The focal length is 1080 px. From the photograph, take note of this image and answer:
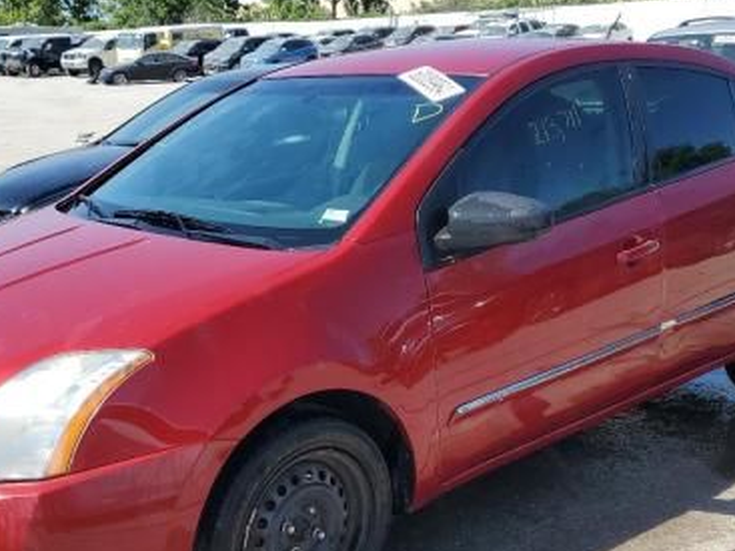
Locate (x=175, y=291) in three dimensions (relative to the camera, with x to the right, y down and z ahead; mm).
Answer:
(-548, 46, 3072)

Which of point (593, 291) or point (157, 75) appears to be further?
point (157, 75)

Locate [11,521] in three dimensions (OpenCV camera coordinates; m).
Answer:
(-0.88, 0.61, 2.62)

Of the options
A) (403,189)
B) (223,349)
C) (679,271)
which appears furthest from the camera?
(679,271)

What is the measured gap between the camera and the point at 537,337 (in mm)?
3765

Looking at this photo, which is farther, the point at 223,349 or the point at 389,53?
the point at 389,53

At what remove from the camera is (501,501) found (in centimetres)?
426

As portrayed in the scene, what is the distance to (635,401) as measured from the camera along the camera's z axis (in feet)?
14.3

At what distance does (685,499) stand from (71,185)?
4.99 meters

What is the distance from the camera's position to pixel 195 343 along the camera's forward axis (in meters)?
2.89

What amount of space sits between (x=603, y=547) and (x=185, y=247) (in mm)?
1828

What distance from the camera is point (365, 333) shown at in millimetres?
3224

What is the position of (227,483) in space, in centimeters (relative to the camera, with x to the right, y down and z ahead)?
(-39, 58, 296)

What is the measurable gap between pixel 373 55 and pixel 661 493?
6.94 ft

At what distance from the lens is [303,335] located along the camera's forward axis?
3086 millimetres

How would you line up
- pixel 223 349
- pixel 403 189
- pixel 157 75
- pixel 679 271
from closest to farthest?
1. pixel 223 349
2. pixel 403 189
3. pixel 679 271
4. pixel 157 75

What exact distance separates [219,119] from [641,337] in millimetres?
1893

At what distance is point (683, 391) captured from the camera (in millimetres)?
5579

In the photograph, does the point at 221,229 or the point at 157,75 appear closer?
the point at 221,229

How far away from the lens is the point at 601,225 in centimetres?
404

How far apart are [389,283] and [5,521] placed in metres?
1.33

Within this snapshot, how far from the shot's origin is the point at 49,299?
3126 mm

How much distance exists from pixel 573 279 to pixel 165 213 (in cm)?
146
